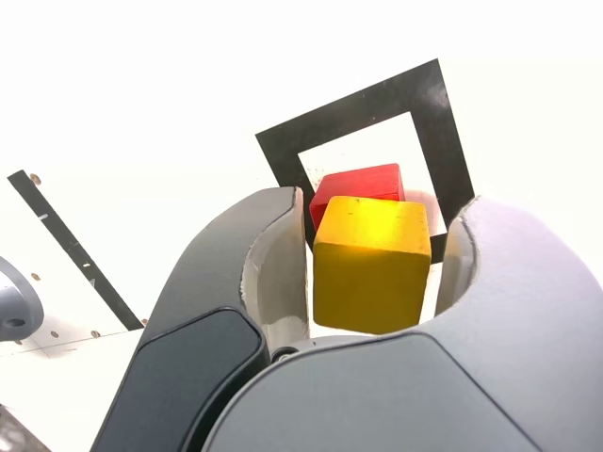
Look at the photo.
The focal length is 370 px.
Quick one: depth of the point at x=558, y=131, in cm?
Roughly 16.5 centimetres.
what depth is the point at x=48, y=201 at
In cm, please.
Estimated at 26.3 centimetres.
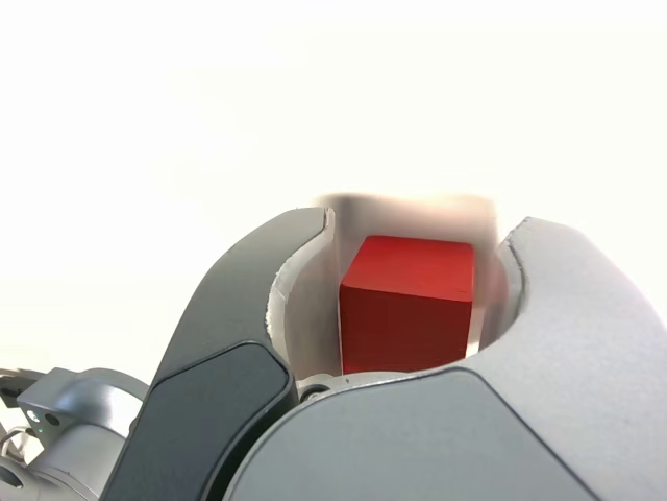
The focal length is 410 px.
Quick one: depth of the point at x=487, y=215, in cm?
Roughly 14.3 centimetres.
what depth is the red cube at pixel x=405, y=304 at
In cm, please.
Estimated at 11.8 centimetres.
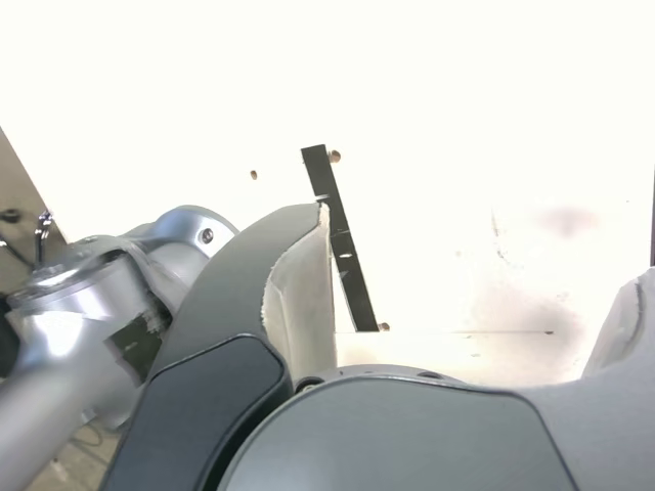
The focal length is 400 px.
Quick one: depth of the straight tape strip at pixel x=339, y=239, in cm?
Roughly 28.7 centimetres.
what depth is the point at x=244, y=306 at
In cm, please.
Estimated at 7.8 centimetres.
